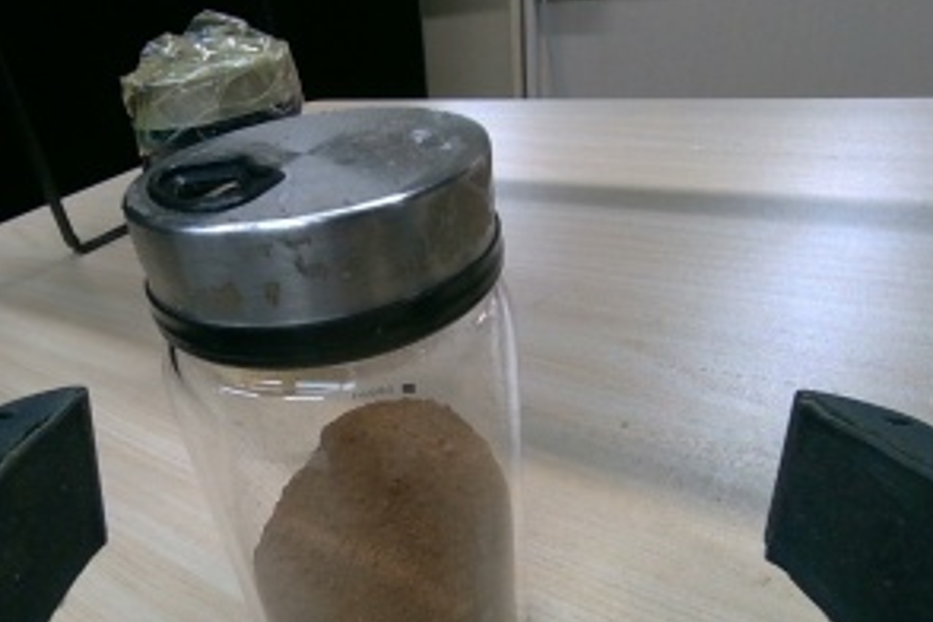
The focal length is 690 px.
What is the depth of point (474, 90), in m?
1.816
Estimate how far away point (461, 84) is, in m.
1.827
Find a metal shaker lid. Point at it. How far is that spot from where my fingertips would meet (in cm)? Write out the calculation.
Where the fingertips would meet: pixel (421, 401), depth ≈ 11.2 cm
Metal shaker lid: pixel (315, 226), depth ≈ 8.2 cm
Ahead = object depth - fingertip depth = 8.2 - 11.2 = -3.0 cm
Right of the fingertips ≈ -1.5 cm
Down from the fingertips ≈ -2.2 cm
Straight-line distance = sqrt(ahead^2 + right^2 + down^2) = sqrt((-3.0)^2 + (-1.5)^2 + (-2.2)^2) = 4.0 cm
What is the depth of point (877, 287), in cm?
24.9
